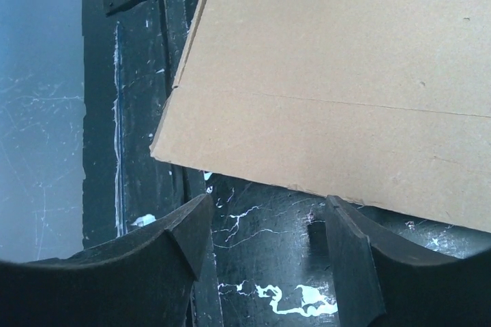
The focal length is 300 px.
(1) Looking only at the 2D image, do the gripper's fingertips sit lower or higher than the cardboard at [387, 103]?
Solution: The gripper's fingertips are lower in the 2D image.
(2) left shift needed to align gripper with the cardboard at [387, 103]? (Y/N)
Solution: N
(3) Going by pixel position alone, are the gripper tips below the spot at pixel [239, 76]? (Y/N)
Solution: Y.
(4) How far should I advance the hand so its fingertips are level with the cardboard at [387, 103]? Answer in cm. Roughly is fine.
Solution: 6 centimetres more.
